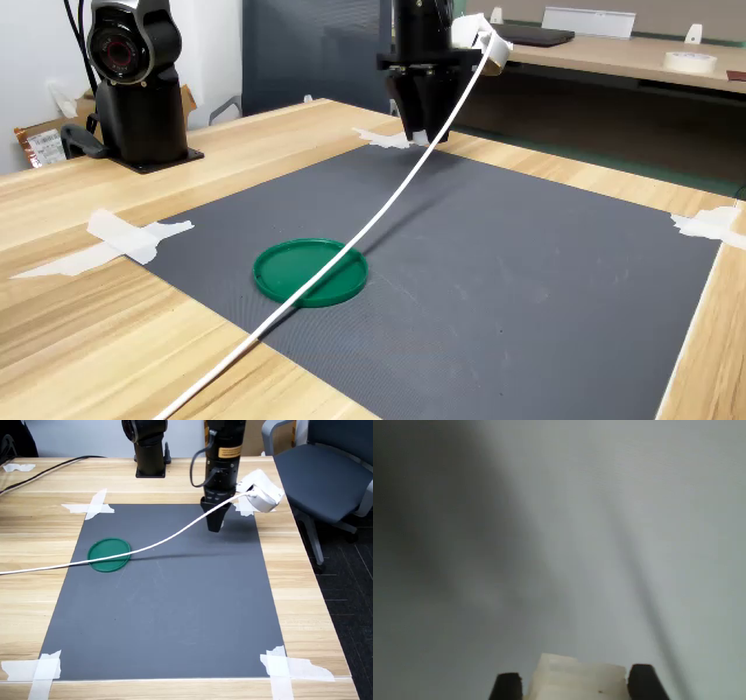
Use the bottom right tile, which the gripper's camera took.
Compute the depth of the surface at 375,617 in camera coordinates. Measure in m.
Around 0.149 m
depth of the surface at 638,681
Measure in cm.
Around 9.9 cm
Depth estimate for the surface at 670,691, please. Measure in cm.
Around 20.5 cm
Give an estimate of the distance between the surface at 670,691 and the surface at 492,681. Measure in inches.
Around 4.0 in
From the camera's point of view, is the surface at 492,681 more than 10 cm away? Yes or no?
Yes
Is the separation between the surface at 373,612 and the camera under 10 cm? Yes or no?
No
